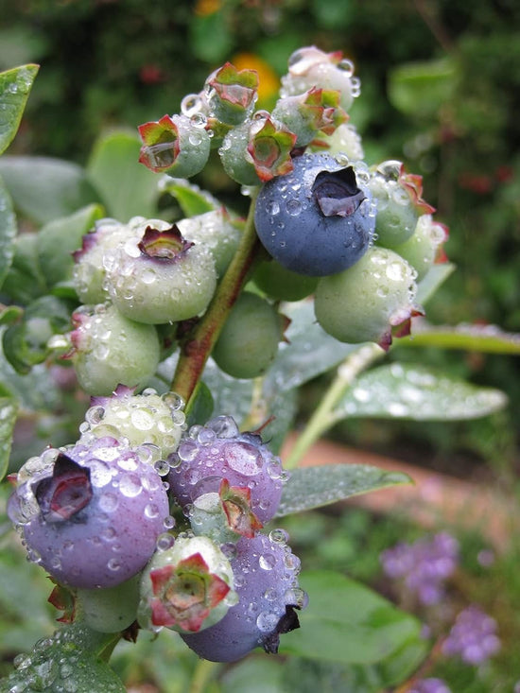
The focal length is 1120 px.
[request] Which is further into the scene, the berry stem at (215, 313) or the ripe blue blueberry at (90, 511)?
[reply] The berry stem
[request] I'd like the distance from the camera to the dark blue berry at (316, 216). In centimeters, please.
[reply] 11.8 centimeters
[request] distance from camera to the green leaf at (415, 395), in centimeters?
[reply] 21.4 centimeters
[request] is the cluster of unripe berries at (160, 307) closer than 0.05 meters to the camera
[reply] Nope
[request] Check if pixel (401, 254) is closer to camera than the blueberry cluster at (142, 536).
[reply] Nope
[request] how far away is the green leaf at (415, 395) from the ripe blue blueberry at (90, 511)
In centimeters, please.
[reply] 11.9 centimeters
